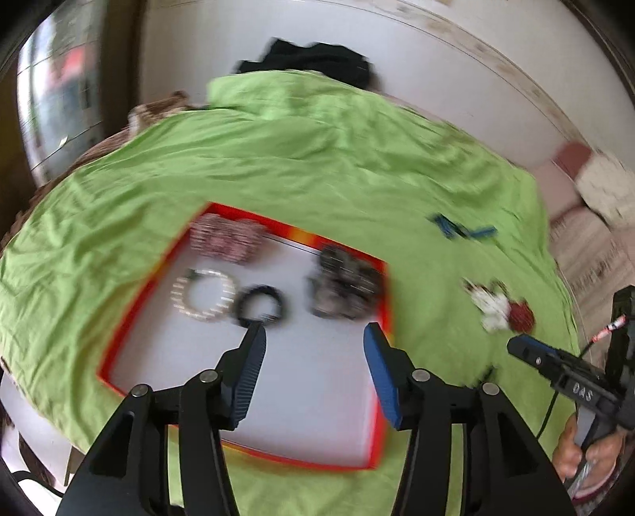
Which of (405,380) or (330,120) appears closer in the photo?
(405,380)

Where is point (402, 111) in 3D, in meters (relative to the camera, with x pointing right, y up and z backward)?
(0.228, 0.405, -0.522)

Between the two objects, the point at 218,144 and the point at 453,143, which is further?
the point at 453,143

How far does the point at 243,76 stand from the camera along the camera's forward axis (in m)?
0.49

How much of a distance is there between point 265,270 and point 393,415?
24.7 cm

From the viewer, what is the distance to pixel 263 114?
0.54 meters

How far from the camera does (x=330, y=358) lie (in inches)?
9.64

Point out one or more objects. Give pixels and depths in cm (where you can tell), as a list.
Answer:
- black ring-shaped bracelet [260,306]
- pale beaded bracelet [202,296]
- white floor [317,377]: 22.8 cm
- wrinkled lime-green bedsheet [318,158]: 52.8 cm

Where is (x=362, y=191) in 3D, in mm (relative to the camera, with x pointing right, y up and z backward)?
(99, 154, -487)

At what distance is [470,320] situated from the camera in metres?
0.35

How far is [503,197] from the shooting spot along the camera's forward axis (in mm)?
549

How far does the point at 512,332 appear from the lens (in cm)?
35.5

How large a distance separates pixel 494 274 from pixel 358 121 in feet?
1.59

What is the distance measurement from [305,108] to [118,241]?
52.7cm

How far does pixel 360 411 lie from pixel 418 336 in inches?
5.34

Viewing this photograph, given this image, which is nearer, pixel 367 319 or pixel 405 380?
pixel 405 380

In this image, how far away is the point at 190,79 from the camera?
695mm

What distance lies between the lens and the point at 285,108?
0.52 meters
